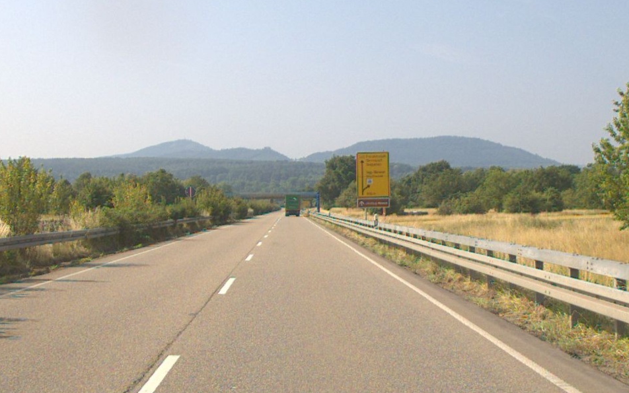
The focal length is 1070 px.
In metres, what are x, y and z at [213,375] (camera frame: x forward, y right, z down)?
(9.78, -0.93, 1.56)

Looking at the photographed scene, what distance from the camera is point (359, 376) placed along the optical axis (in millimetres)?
9708

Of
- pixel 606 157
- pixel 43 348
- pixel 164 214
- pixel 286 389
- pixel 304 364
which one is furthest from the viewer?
pixel 164 214

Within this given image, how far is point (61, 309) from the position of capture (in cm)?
1583

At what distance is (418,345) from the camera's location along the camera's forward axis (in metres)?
11.9

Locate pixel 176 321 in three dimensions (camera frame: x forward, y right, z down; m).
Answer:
(14.30, -1.85, 1.60)

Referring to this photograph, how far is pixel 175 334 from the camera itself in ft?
42.0

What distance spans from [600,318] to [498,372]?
4131 mm

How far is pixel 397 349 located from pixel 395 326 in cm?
230

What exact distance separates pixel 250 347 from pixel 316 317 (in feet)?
10.2

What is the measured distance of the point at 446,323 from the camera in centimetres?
1406

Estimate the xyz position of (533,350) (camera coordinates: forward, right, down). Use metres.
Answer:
(11.52, 2.37, 1.59)

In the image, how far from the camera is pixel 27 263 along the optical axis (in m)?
27.2

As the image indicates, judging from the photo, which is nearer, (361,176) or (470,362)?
(470,362)

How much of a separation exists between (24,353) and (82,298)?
21.2 ft

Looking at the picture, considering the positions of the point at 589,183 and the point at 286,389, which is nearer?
the point at 286,389

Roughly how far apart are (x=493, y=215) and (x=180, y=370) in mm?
65214

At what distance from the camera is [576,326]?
1404cm

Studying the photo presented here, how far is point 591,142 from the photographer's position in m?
40.3

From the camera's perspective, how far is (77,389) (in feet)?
29.3

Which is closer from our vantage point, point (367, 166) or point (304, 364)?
point (304, 364)

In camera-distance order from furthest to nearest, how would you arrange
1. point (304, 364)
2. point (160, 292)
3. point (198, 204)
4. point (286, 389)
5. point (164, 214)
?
point (198, 204) → point (164, 214) → point (160, 292) → point (304, 364) → point (286, 389)

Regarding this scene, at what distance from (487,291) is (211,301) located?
555 cm
